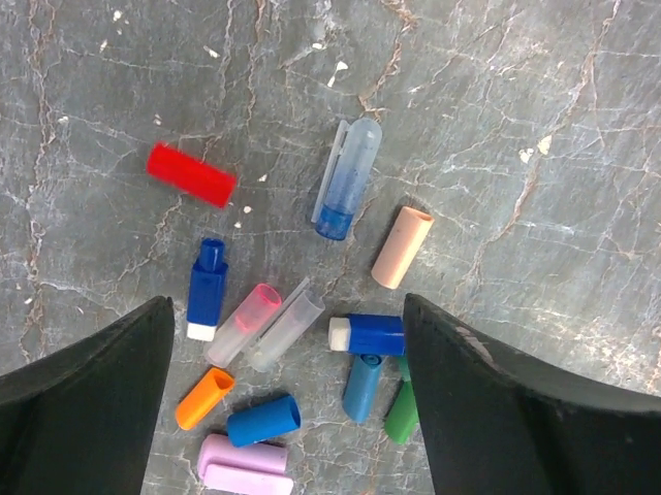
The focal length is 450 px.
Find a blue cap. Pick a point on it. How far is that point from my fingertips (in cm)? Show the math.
Where the fingertips would meet: pixel (287, 304), depth ≈ 14.9 cm
Blue cap: pixel (269, 420), depth ≈ 19.5 cm
Forward = object depth - fingertip depth = 19.5 - 14.9 = 4.6 cm
Right of the fingertips ≈ -0.9 cm
Down from the fingertips ≈ 5.7 cm
Total distance = sqrt(forward^2 + right^2 + down^2) = sqrt(4.6^2 + (-0.9)^2 + 5.7^2) = 7.4 cm
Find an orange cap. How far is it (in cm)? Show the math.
Location: (214, 386)
Opposite edges: (179, 424), (226, 372)
Size in the image = sqrt((226 - 179)^2 + (424 - 372)^2) = 70 px
Real size ≈ 3.2 cm
Distance from the camera = focal length * real size / size in the image = 450 * 3.2 / 70 = 20.6 cm
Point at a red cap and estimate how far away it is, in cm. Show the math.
Location: (181, 170)
Opposite edges: (149, 155), (231, 194)
Size in the image = sqrt((231 - 149)^2 + (194 - 155)^2) = 91 px
Real size ≈ 3.1 cm
Distance from the camera = focal length * real size / size in the image = 450 * 3.1 / 91 = 15.3 cm
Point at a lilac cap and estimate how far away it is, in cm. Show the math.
Location: (245, 469)
Opposite edges: (198, 458), (284, 475)
Size in the image = sqrt((284 - 198)^2 + (475 - 458)^2) = 88 px
Real size ≈ 4.0 cm
Distance from the camera = focal length * real size / size in the image = 450 * 4.0 / 88 = 20.5 cm
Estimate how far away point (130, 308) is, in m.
0.19
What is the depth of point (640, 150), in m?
0.16
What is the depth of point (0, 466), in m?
0.06
